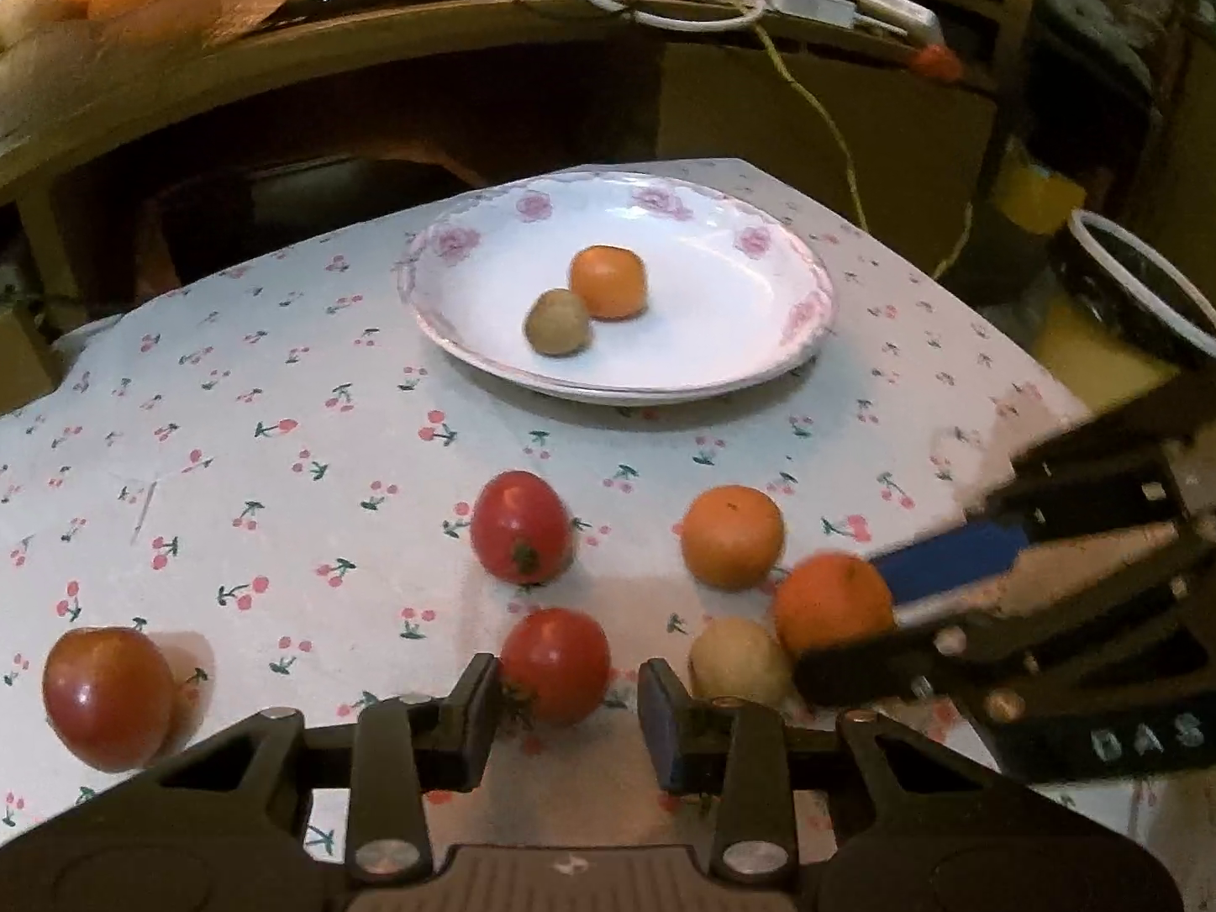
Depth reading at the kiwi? 202 millimeters
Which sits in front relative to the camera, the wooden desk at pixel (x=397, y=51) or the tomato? the tomato
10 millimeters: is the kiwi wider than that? yes
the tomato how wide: 26 millimeters
